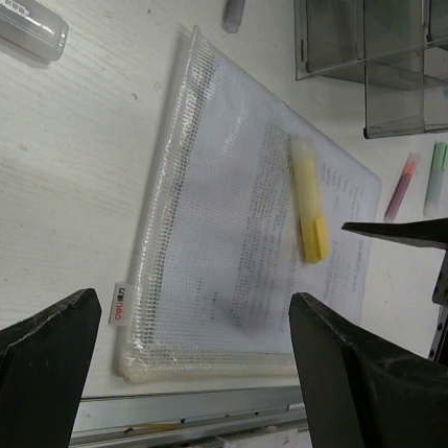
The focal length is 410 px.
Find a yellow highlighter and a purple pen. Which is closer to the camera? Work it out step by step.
Yellow highlighter: at (313, 225), depth ≈ 38.0 cm
Purple pen: at (410, 164), depth ≈ 55.7 cm
Compare the depths: 38.0 < 55.7
Closer to the camera: yellow highlighter
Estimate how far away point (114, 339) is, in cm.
26.0
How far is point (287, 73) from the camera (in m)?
0.360
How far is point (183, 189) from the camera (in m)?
0.285
